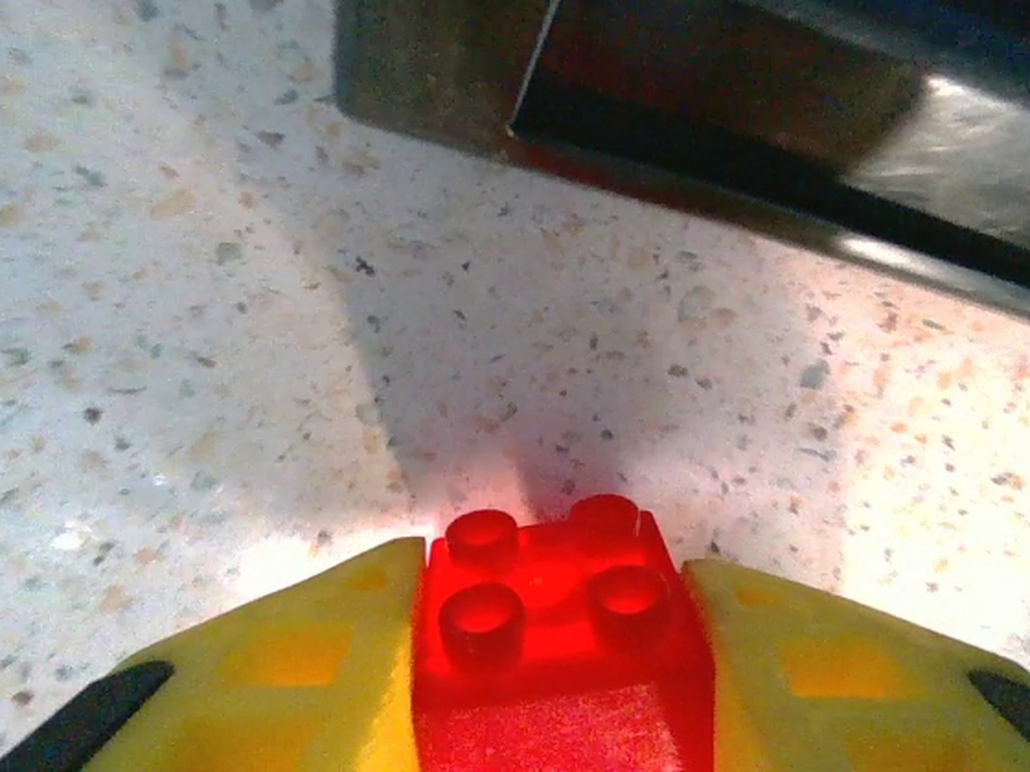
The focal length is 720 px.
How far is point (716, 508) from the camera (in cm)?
11.5
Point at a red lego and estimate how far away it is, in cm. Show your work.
Pixel: (563, 657)
Endpoints: (416, 634), (701, 634)
Size in pixels = 701 - 416 = 285 px
Actual size ~ 2.8 cm
Depth = focal length * actual size / size in pixels = 720 * 2.8 / 285 = 7.1 cm
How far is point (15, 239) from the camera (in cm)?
8.8
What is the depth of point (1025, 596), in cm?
13.1
